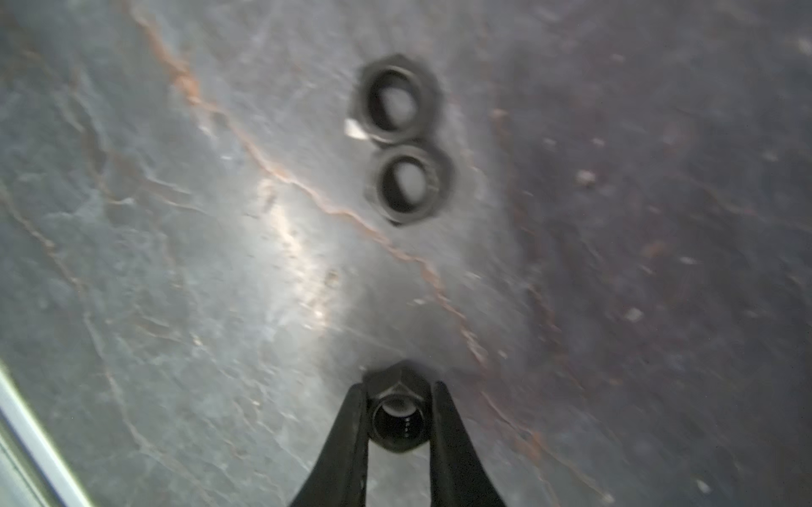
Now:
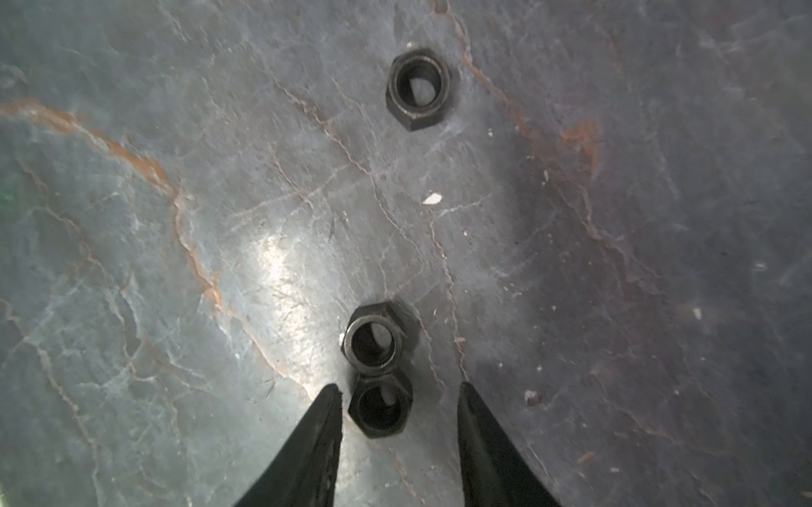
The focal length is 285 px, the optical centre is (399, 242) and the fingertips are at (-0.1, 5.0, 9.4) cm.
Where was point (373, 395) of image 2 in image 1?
[394, 181]
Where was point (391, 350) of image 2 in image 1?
[413, 117]
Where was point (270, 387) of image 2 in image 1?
[270, 196]
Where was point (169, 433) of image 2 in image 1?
[161, 263]
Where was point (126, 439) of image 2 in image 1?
[114, 275]
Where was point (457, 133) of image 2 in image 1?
out of view
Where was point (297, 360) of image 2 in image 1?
[299, 159]
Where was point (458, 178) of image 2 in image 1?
out of view
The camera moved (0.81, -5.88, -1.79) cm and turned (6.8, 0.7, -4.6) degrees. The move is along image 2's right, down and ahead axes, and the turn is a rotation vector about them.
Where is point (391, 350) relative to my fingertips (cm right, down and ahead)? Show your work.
In image 1: (413, 117)
Lens distortion: small
Without the rotation = (413, 117) rotated by (-6.8, -0.7, 4.6) degrees = (417, 157)
Parallax in y = 157 − 350 = -193 px
Pixels from centre = 157 − 242 = -85 px
Depth = (focal length × move down − pixels from centre × move ahead) / parallax = (285 × (-5.88) − (-85) × (-1.79)) / (-193) = (-1675.8 − 152.15) / (-193) = -1827.95 / (-193) = 9.5 cm
Right of the camera ≈ -0.3 cm
Down from the camera ≈ 3.4 cm
Offset = (right, down, depth) − fingertips = (-0.3, 3.4, 9.5) − (-0.1, 5.0, 9.4) = (-0.2, -1.6, 0.1) cm
Between the fingers? maybe
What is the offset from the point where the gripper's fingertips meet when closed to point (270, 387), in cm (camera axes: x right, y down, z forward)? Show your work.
In image 1: (270, 196)
Lens distortion: small
Without the rotation = (270, 196) rotated by (-6.8, -0.7, 4.6) degrees = (270, 220)
Parallax in y = 220 − 387 = -167 px
Pixels from centre = 220 − 242 = -22 px
Depth = (focal length × move down − pixels from centre × move ahead) / parallax = (285 × (-5.88) − (-22) × (-1.79)) / (-167) = (-1675.8 − 39.38) / (-167) = -1715.18 / (-167) = 10.3 cm
Right of the camera ≈ -4.7 cm
Down from the camera ≈ 4.9 cm
Offset = (right, down, depth) − fingertips = (-4.7, 4.9, 10.3) − (-0.1, 5.0, 9.4) = (-4.6, -0.1, 0.9) cm
Between the fingers? maybe
